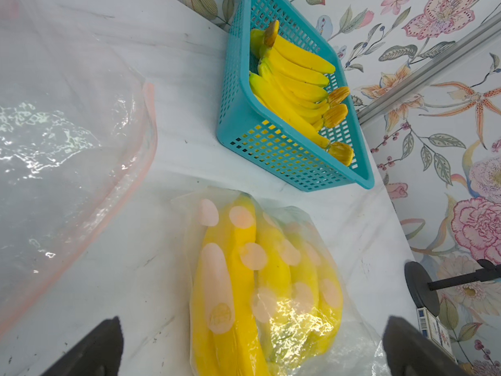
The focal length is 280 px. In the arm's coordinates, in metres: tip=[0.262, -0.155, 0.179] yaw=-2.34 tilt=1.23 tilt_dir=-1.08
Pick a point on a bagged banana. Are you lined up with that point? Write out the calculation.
Bagged banana: at (287, 354)
Where the gripper would land if it went straight down: (102, 370)
Offset right in the picture ~ 0.115 m
Offset up in the picture ~ 0.012 m
Picture right, in the arm's axes = (cos(yaw), sin(yaw)) = (cos(-2.34), sin(-2.34)) = (-0.696, -0.718)
Picture up, in the arm's axes = (-sin(yaw), cos(yaw)) = (0.718, -0.696)
Move = offset right * picture right + offset up * picture up = 0.115 * (-0.696, -0.718) + 0.012 * (0.718, -0.696) = (-0.071, -0.091) m
Target = tip + move = (0.262, -0.155) + (-0.071, -0.091) = (0.191, -0.246) m
Length of the move = sqrt((-0.071)**2 + (-0.091)**2) = 0.115 m
Lined up (within 0.02 m)? 0.115 >= 0.02, so no
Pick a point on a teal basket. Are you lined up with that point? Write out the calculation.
Teal basket: at (251, 131)
Where the gripper would land if it went straight down: (102, 370)
Offset right in the picture ~ 0.082 m
Offset up in the picture ~ 0.231 m
Picture right, in the arm's axes = (cos(yaw), sin(yaw)) = (cos(-2.34), sin(-2.34)) = (-0.696, -0.718)
Picture up, in the arm's axes = (-sin(yaw), cos(yaw)) = (0.718, -0.696)
Move = offset right * picture right + offset up * picture up = 0.082 * (-0.696, -0.718) + 0.231 * (0.718, -0.696) = (0.109, -0.220) m
Target = tip + move = (0.262, -0.155) + (0.109, -0.220) = (0.371, -0.375) m
Length of the move = sqrt(0.109**2 + (-0.220)**2) = 0.246 m
Lined up (within 0.02 m)? 0.246 >= 0.02, so no
